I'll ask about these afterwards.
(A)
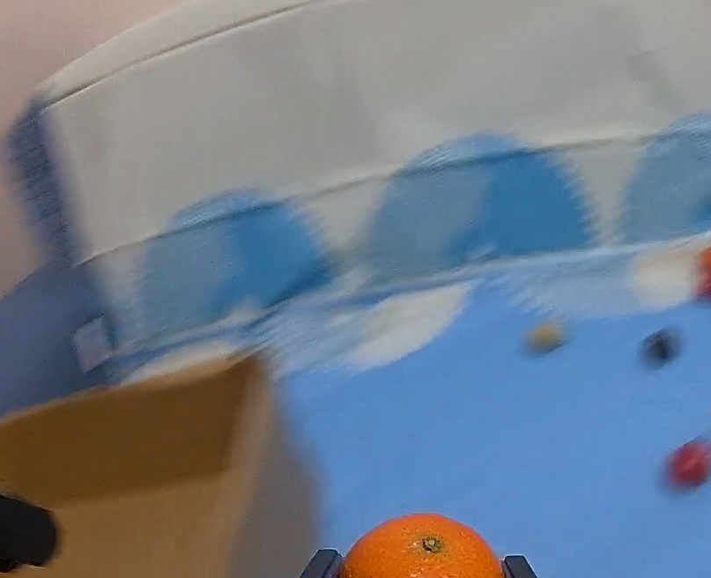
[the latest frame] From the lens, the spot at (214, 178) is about 78.2 centimeters away.
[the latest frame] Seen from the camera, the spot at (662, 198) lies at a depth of 71.2 centimeters.
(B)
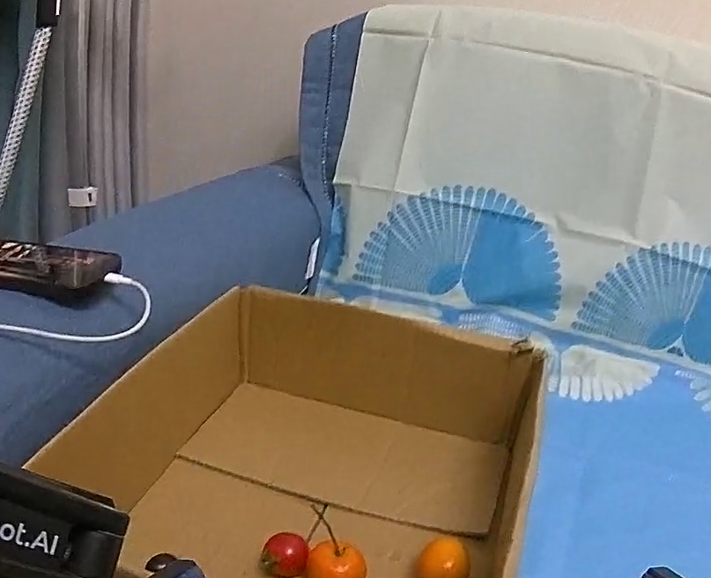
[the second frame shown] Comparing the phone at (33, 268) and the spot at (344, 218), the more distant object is the spot at (344, 218).
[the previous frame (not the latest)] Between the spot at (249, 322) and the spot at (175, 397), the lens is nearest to the spot at (175, 397).
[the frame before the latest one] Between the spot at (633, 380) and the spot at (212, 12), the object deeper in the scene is the spot at (212, 12).
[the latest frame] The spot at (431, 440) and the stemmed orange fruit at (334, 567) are 20.4 centimeters apart.
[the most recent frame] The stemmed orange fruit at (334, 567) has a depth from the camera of 39.3 centimeters.
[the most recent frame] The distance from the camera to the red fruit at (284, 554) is 40.7 centimeters.
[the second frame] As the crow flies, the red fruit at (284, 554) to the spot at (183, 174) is 97.0 centimeters.
